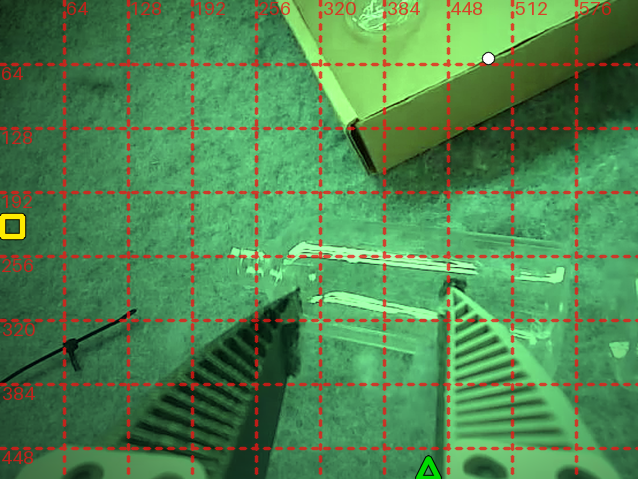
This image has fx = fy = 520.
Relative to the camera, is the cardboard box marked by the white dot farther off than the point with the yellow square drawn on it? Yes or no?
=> no
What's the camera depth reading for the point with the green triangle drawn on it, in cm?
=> about 17.4 cm
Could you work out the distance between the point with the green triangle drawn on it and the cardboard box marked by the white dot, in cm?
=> about 13.4 cm
